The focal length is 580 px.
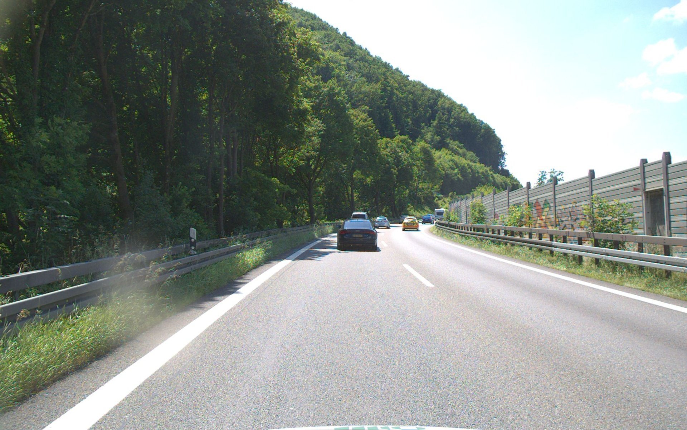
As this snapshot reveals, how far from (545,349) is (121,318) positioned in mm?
5040

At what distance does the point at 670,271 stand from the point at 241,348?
1167cm

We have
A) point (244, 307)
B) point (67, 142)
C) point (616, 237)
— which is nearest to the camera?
point (244, 307)

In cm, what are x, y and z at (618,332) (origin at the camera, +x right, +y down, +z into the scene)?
(364, 156, 781)

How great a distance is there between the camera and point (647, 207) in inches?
714

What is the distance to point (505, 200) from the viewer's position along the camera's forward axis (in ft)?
115

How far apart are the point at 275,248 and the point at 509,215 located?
13095 millimetres

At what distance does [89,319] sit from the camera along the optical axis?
6.40 m

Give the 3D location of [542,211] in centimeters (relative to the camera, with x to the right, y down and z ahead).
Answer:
(943, 1, 2817)

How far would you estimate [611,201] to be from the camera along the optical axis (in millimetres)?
20657

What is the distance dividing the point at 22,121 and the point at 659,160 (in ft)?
60.9

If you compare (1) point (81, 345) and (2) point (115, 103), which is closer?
(1) point (81, 345)

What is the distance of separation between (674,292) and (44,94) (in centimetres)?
1717

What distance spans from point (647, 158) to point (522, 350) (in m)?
14.1

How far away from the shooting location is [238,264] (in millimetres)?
15045

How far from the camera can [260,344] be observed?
22.5 feet

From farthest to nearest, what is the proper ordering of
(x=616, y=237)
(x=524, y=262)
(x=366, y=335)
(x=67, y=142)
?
(x=524, y=262), (x=616, y=237), (x=67, y=142), (x=366, y=335)

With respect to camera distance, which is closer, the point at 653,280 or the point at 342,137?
the point at 653,280

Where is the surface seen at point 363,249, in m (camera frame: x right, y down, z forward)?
(0.65, 1.67, 26.45)

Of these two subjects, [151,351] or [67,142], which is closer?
[151,351]

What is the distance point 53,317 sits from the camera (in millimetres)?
6038

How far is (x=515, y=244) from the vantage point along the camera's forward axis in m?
27.0

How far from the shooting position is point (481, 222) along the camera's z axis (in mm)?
34939
